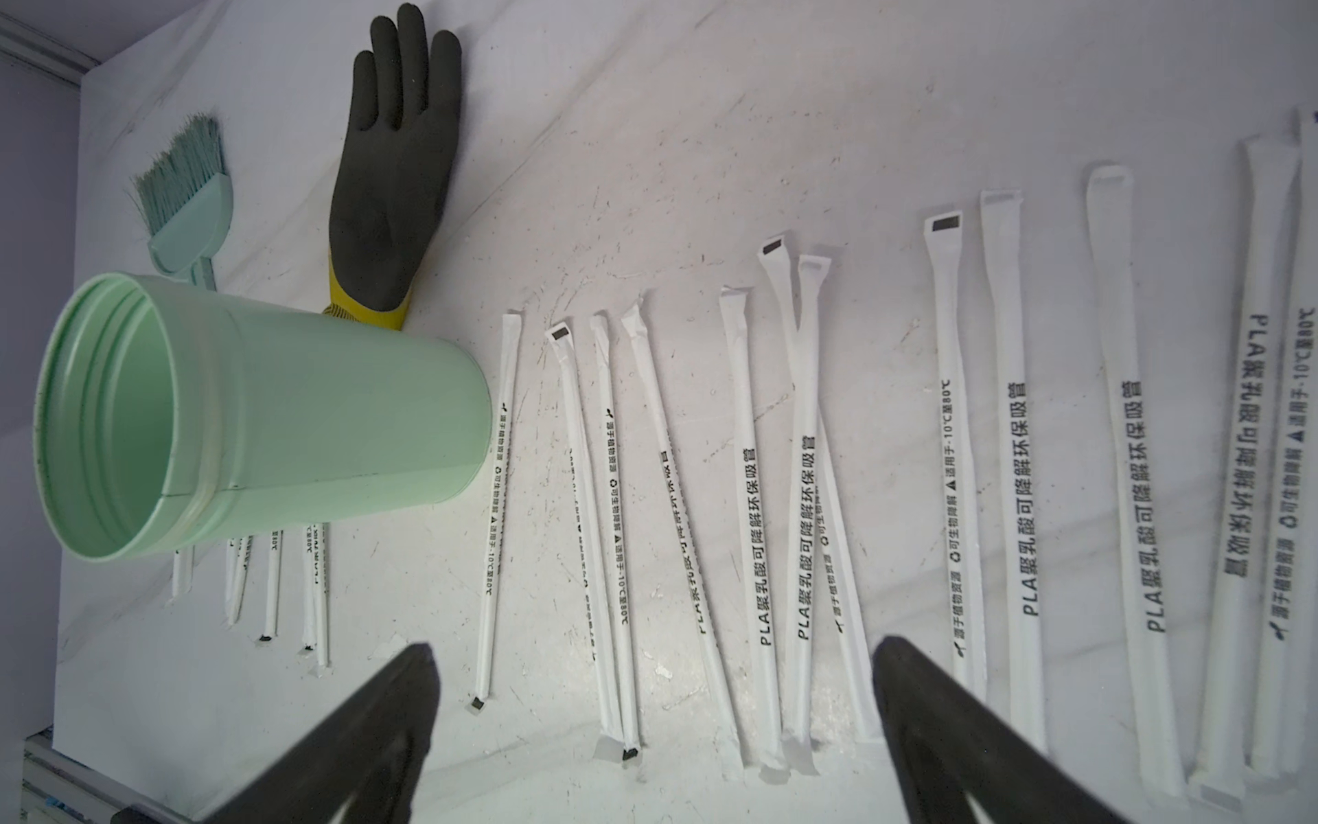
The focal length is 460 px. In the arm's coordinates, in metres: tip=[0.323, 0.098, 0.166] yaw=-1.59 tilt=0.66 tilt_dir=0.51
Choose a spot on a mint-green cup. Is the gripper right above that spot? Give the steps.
Mint-green cup: at (230, 416)
Spot straight below the gripper: (760, 540)
Offset right in the image ≈ -0.173 m
Offset up in the image ≈ 0.053 m
Image right, in the arm's axes = (cos(yaw), sin(yaw)) = (cos(-1.59), sin(-1.59)) = (-0.019, -1.000)
Image up, in the arm's axes = (-sin(yaw), cos(yaw)) = (1.000, -0.019)
Move = offset right × image right + offset up × image up = -0.173 × (-0.019, -1.000) + 0.053 × (1.000, -0.019) = (0.056, 0.172) m
Goal = tip + move = (0.323, 0.098) + (0.056, 0.172) = (0.379, 0.270) m
Length of the move = √(0.056² + 0.172²) = 0.181 m
Lined up (within 0.02 m)? 0.181 ≥ 0.02, so no
